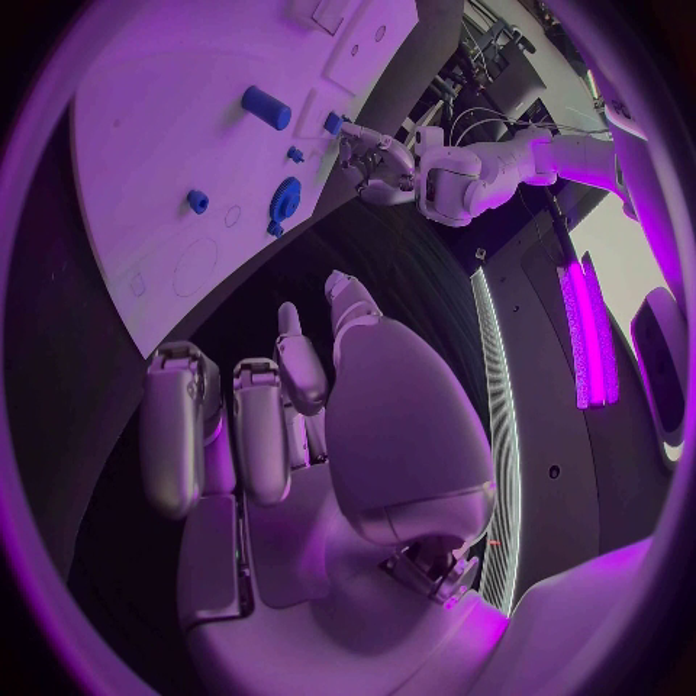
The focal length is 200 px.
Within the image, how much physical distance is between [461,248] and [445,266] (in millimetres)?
812

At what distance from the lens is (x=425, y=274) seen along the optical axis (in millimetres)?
1539

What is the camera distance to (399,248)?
144.2 cm

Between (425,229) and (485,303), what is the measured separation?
1.033 metres

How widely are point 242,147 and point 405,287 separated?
4.068 feet

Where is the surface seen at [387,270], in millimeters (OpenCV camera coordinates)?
(293, -400, 1203)

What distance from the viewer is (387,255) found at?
4.179 feet

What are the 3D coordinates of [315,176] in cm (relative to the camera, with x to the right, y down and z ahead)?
(-4.8, -24.7, 29.8)

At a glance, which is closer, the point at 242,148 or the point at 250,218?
the point at 242,148

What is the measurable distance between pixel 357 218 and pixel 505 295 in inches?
72.70

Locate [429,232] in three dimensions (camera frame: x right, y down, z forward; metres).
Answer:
(1.119, -1.180, 2.192)

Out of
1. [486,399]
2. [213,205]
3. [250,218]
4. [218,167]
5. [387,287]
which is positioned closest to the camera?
[218,167]

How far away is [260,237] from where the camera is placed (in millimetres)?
272

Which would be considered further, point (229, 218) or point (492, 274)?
point (492, 274)

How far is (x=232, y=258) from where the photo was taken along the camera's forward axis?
235 mm

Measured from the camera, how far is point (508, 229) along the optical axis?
206.0cm

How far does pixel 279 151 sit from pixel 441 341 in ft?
4.370

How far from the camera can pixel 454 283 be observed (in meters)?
1.935

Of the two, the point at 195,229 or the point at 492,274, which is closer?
the point at 195,229

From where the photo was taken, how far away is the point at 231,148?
117 millimetres

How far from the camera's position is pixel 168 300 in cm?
15.7

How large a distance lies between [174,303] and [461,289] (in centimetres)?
250.1

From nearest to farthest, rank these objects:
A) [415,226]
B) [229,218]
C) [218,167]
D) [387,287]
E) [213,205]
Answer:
[218,167] → [213,205] → [229,218] → [387,287] → [415,226]
